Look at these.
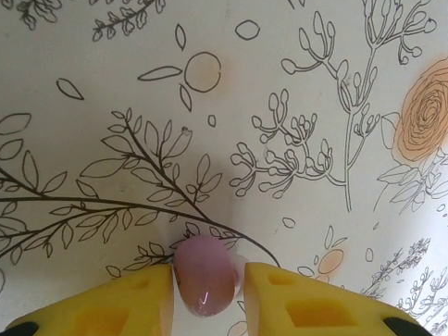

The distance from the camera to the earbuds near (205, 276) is 8.7 cm.
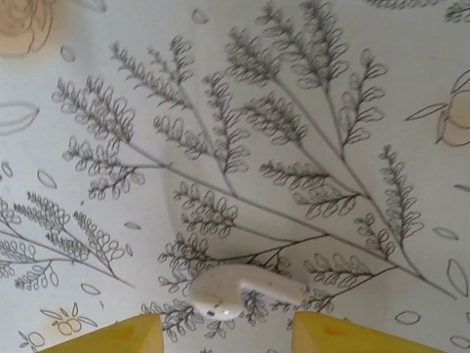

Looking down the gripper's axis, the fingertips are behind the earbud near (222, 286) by 1.5 cm.
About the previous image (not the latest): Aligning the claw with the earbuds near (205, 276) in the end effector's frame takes 0.1 cm to the left and 0.6 cm up.
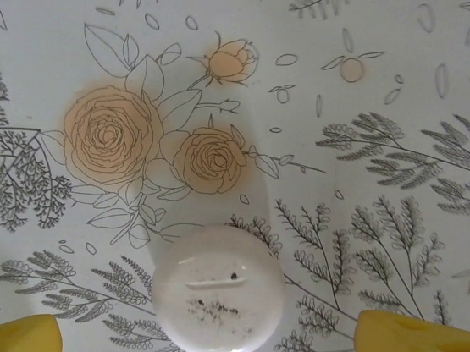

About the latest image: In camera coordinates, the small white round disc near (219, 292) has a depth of 11.4 cm.
